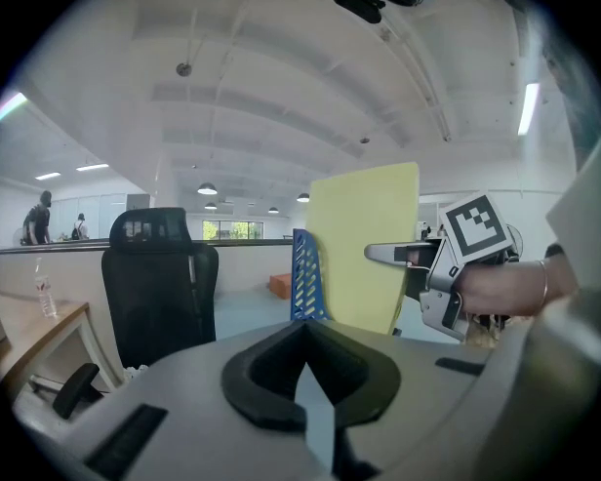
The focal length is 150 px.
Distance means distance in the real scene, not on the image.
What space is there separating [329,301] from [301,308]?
7.9cm

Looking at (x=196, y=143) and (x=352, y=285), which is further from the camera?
(x=196, y=143)

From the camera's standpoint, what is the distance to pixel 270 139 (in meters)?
3.33

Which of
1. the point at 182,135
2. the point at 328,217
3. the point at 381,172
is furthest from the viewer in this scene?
the point at 182,135

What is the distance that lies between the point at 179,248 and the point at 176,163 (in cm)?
516.3

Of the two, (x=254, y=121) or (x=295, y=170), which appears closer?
(x=254, y=121)

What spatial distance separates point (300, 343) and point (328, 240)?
0.765 ft

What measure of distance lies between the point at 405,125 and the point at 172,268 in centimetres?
427.0

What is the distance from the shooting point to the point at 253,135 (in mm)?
3144

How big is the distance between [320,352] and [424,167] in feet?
15.38

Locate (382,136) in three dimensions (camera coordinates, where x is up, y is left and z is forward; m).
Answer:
(2.555, -1.987, 2.875)

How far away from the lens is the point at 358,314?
226 millimetres

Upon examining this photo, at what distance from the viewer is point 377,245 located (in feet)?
0.68

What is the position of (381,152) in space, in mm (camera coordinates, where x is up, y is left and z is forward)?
(2508, -2294, 3515)

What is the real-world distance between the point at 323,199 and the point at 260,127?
375.5 centimetres

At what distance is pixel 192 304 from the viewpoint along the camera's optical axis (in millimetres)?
486

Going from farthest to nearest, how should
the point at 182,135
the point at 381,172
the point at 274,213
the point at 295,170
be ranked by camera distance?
the point at 274,213 > the point at 295,170 > the point at 182,135 > the point at 381,172

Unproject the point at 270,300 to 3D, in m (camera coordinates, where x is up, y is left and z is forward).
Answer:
(-0.272, 0.136, 0.637)

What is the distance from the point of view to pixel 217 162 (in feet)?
12.61

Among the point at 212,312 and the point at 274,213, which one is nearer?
the point at 212,312

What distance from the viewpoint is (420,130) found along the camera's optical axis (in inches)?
90.88

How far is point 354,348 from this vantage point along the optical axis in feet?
0.20

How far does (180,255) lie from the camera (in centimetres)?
46.6
